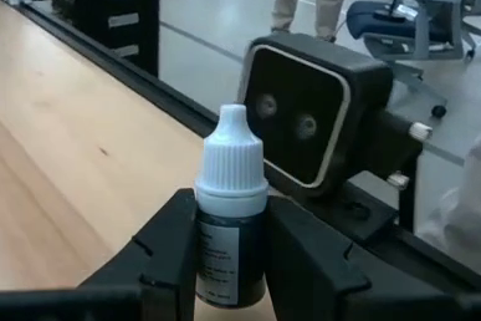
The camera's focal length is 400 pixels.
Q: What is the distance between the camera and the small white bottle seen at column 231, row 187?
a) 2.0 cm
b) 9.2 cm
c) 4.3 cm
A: b) 9.2 cm
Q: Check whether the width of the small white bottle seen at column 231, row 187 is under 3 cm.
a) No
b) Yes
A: b) Yes
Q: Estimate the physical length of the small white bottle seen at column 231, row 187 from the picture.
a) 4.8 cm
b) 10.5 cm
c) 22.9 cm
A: a) 4.8 cm
